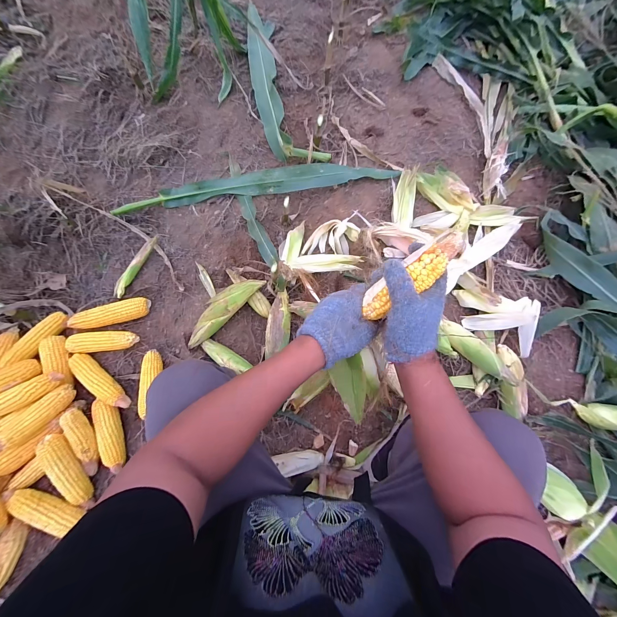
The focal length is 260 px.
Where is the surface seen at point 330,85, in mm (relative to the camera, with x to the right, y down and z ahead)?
(99, -986, 1164)

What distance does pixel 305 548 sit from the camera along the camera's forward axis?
0.278 metres

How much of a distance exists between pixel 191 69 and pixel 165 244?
79.6cm

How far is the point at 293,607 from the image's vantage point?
0.667 ft

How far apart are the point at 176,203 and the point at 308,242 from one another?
19.21 inches

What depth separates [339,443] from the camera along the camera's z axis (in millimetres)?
750

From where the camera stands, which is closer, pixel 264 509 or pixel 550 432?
pixel 264 509

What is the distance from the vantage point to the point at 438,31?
48.37 inches

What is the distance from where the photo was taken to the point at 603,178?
87.1cm

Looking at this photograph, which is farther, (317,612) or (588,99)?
(588,99)

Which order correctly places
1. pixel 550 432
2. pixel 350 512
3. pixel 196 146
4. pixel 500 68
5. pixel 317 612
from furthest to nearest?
pixel 500 68, pixel 196 146, pixel 550 432, pixel 350 512, pixel 317 612

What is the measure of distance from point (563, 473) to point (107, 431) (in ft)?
4.138

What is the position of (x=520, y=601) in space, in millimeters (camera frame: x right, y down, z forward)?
(168, 233, 209)

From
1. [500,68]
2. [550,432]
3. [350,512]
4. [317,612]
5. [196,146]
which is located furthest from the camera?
[500,68]

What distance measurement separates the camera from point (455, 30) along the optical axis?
1219 millimetres

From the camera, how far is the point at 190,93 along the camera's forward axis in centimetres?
105.5

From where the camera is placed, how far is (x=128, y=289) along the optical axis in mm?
843

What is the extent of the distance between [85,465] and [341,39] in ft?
6.313

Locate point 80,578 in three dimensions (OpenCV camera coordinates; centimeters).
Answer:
(-16.6, 19.6, 19.1)

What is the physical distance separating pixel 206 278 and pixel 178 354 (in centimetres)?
25.3

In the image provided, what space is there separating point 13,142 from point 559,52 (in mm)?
2191

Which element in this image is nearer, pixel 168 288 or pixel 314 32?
pixel 168 288

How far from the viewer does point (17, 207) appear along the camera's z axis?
32.83 inches
